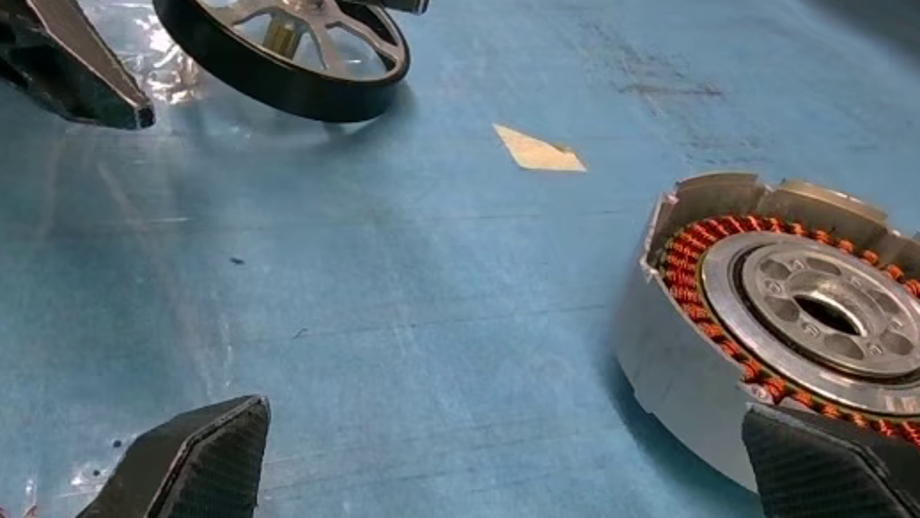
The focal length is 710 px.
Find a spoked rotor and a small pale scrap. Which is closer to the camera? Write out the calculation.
Spoked rotor: pixel (280, 41), depth: about 23.0 cm
Small pale scrap: pixel (537, 149), depth: about 27.0 cm
Depths: 23.0 < 27.0
Answer: spoked rotor
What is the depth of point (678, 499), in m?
0.170
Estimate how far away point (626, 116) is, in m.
0.304
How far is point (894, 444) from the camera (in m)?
0.078
